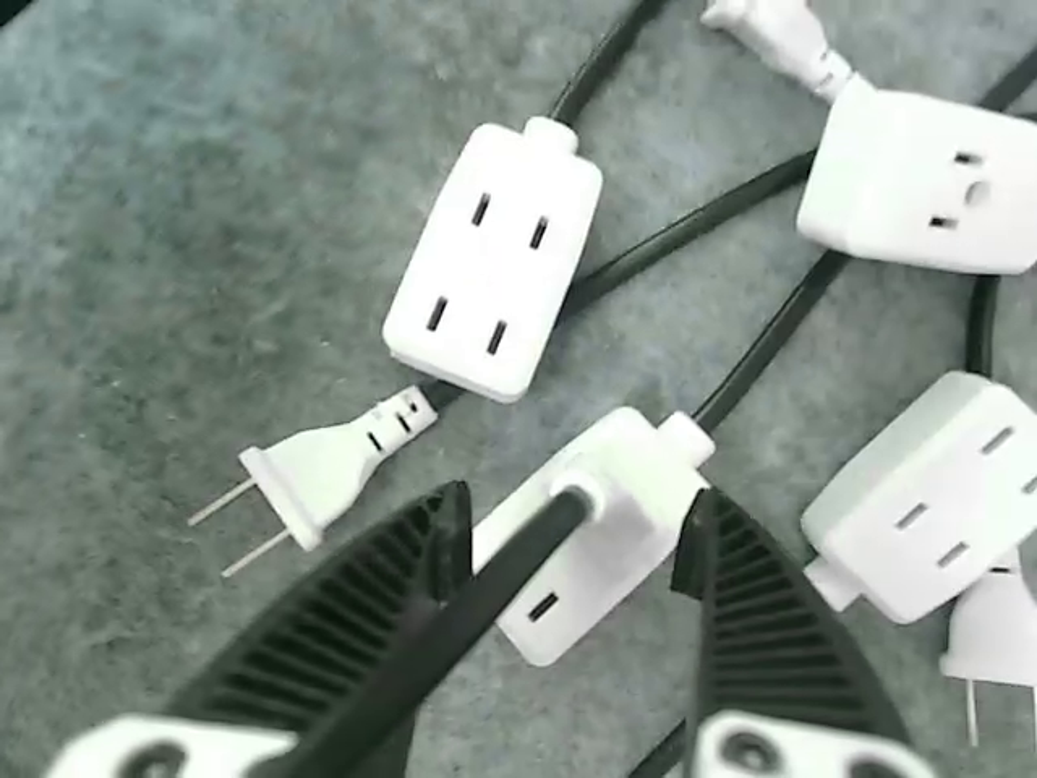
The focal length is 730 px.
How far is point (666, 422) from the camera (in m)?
0.162
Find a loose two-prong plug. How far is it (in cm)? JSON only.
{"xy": [324, 474], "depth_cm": 14.9}
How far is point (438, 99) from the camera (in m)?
0.158
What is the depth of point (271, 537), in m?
0.160
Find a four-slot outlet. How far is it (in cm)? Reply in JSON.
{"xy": [491, 260], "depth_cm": 13.9}
